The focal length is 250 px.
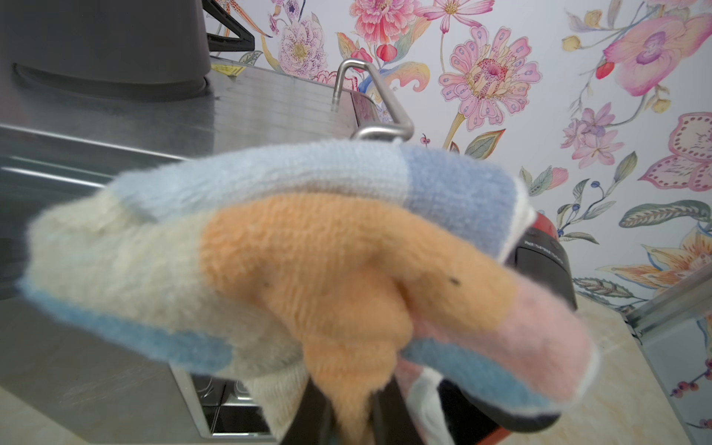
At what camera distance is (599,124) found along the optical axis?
0.41 metres

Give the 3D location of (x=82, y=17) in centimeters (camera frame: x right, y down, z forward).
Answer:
(-9.5, -6.5, 8.8)

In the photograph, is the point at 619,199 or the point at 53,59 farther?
the point at 619,199

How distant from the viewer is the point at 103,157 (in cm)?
9.0

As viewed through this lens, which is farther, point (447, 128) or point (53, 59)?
point (447, 128)

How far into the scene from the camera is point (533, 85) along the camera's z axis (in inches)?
16.38

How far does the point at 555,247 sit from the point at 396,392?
0.839 feet

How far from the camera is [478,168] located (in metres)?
0.07

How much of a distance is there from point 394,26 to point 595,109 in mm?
359

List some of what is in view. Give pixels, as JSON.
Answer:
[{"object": "cloth", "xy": [308, 270]}, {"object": "thin metal rail", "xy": [391, 101]}]

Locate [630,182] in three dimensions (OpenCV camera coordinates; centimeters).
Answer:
(49.3, -4.9, 43.2)

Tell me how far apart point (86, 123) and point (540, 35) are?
0.54 metres

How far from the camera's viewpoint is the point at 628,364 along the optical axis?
41.7 cm

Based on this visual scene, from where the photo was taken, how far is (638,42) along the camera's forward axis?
1.163 feet

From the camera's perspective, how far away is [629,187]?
43.6 centimetres

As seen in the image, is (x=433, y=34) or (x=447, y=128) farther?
(x=447, y=128)

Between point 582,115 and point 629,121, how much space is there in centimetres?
6.4

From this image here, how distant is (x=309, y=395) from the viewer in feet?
0.20
